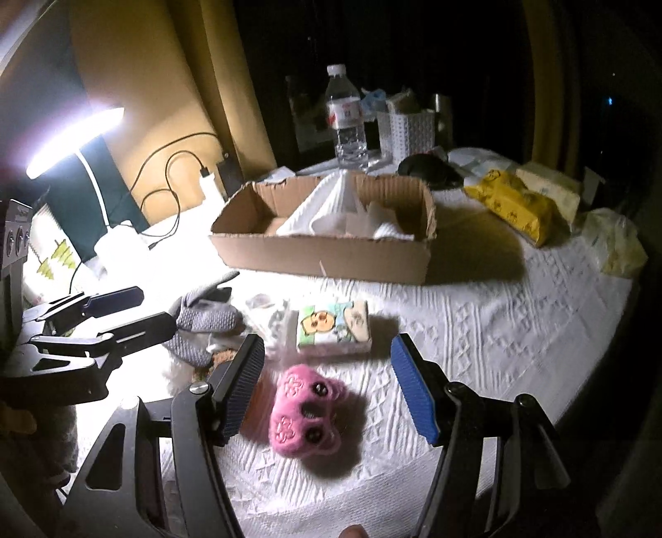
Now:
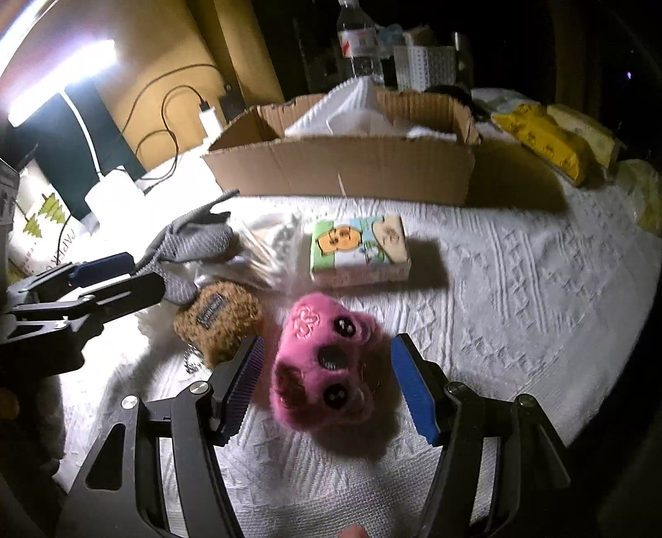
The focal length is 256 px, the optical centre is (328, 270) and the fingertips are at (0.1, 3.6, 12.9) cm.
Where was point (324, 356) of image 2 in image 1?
[306, 409]
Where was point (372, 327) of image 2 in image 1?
[340, 389]
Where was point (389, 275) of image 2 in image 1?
[355, 349]
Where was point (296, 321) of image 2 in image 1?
[287, 385]
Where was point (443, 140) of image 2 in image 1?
[403, 240]
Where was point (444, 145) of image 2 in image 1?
[404, 243]
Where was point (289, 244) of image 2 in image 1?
[280, 324]
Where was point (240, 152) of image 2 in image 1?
[239, 239]
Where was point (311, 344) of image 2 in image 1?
[297, 402]
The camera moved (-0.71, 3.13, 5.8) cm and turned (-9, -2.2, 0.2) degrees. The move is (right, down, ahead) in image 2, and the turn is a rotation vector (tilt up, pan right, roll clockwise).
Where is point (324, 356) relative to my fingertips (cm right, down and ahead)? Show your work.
In image 1: (306, 409)
Lens distortion: too large to triangulate
Depth ≈ 11.8 cm
Right of the camera ≈ -0.2 cm
Down from the camera ≈ 4.2 cm
From the fingertips = (right, down, depth) − fingertips = (-0.2, 4.2, 11.8) − (0.1, 3.6, 12.9) = (-0.3, 0.6, -1.1) cm
Is that point where the fingertips would close? yes
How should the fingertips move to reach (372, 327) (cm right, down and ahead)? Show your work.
In image 1: (340, 389)
Lens distortion: small
With the camera's turn undone = (340, 389) rotated by (9, 2.2, -0.2) degrees = (349, 343)
Shift in x = 349 − 372 = -23 px
Pixels from centre = 349 − 328 = 21 px
Depth = (focal length × move right − pixels from centre × move ahead) / shift = (256 × (-0.71) − 21 × 5.8) / (-23) = (-181.76 − 121.8) / (-23) = -303.56 / (-23) = 13.2 cm
Right of the camera ≈ 2.3 cm
Down from the camera ≈ 3.1 cm
From the fingertips = (right, down, depth) − fingertips = (2.3, 3.1, 13.2) − (0.1, 3.6, 12.9) = (2.2, -0.5, 0.3) cm
Is that point where the fingertips would close? maybe
